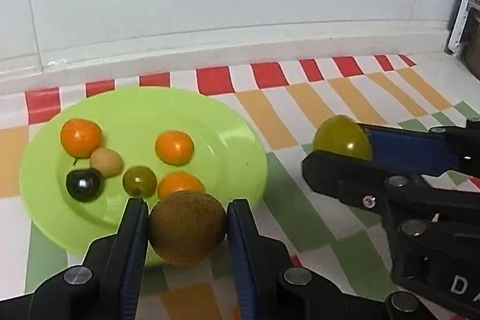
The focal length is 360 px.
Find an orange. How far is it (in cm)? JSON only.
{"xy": [173, 144], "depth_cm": 31.0}
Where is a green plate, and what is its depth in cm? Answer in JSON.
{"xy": [228, 160], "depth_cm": 31.9}
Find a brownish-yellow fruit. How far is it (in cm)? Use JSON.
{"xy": [189, 221], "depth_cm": 10.6}
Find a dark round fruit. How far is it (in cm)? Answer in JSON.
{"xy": [82, 184], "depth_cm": 27.4}
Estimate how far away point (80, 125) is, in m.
0.313
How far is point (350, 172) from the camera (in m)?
0.123
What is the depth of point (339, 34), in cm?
48.3
